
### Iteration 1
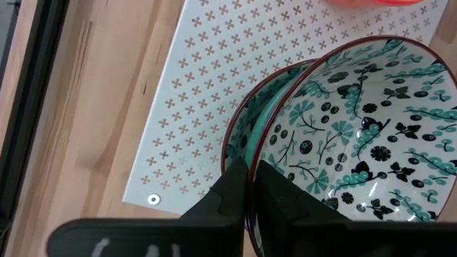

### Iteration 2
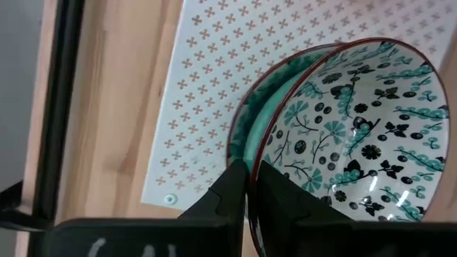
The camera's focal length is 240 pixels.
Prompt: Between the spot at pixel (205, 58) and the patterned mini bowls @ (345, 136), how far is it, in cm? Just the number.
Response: 11.7

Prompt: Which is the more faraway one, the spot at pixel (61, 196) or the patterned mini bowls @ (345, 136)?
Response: spot at pixel (61, 196)

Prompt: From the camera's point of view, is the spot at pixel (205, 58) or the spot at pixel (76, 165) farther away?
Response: spot at pixel (76, 165)

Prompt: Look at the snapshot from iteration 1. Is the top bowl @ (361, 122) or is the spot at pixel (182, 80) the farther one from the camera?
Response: spot at pixel (182, 80)

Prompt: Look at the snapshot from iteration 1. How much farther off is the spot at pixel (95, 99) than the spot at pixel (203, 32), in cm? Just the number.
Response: 11.6

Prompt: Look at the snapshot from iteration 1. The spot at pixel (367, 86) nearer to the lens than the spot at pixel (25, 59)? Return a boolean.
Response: True

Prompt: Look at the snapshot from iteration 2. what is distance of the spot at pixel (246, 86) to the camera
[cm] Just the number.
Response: 18.5

